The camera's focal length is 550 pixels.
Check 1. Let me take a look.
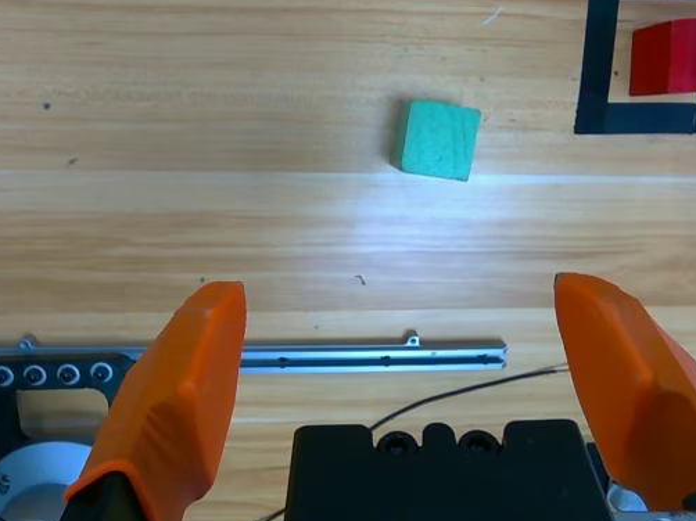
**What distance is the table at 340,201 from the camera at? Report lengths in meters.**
That's 0.35 metres.

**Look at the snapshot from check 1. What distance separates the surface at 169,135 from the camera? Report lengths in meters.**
It's about 0.34 metres away.

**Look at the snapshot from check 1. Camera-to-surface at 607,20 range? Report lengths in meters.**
The camera is 0.33 metres from the surface at 607,20.

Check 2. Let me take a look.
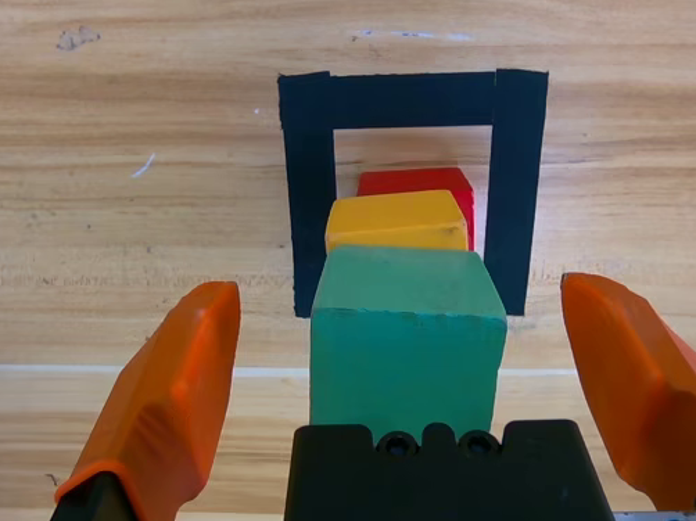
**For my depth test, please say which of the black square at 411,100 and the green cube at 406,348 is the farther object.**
The black square is the more distant one.

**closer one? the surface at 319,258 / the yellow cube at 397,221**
That would be the yellow cube at 397,221.

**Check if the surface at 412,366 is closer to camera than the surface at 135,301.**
yes

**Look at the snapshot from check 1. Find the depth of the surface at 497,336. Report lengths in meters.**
Roughly 0.38 metres from the viewpoint.

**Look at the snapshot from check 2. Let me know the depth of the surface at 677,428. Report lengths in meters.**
Around 0.09 metres.

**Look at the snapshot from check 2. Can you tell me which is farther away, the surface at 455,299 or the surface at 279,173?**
That's the surface at 279,173.

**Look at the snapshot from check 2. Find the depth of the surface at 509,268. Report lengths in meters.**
The surface at 509,268 sits about 0.23 metres away.

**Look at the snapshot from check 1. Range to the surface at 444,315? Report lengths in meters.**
Its depth is about 0.37 metres.

